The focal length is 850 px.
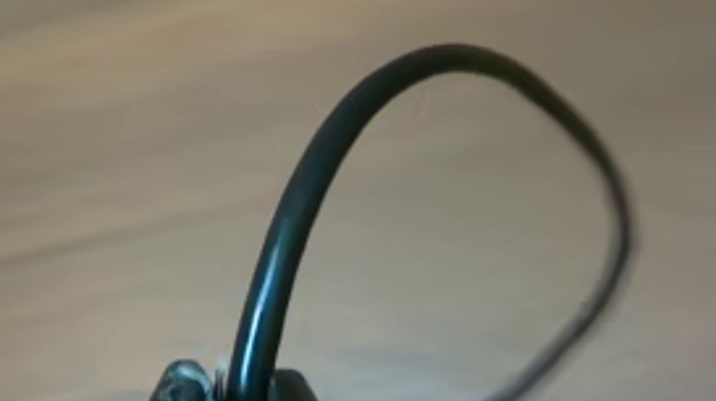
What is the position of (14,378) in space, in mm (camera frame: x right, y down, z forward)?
(-159, 82, 389)

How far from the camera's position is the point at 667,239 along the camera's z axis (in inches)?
14.83

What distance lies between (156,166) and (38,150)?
75mm

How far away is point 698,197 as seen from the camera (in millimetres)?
384

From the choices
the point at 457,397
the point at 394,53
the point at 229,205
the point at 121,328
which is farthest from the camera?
the point at 394,53

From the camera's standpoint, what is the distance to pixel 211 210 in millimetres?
419

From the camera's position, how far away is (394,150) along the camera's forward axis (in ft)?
1.380

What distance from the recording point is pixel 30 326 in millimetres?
402

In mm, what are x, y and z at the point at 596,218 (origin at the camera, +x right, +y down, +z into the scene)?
(102, 7, 386)

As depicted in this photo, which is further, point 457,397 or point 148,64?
point 148,64

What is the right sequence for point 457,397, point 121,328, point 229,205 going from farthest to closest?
point 229,205
point 121,328
point 457,397

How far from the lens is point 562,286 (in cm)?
37.3

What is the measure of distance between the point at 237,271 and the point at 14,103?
18.7 cm

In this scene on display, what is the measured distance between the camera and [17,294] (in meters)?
0.411

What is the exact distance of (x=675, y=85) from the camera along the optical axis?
0.415 m

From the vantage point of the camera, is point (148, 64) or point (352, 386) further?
point (148, 64)

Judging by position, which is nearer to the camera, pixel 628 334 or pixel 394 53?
pixel 628 334

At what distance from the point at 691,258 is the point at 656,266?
0.014 meters

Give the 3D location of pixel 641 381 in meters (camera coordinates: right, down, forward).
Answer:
(0.107, 0.068, 0.350)

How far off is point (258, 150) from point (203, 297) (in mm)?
82

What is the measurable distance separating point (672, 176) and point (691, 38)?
0.081m

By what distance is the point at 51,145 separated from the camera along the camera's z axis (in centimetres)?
45.8

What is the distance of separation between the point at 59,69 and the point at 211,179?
136 millimetres
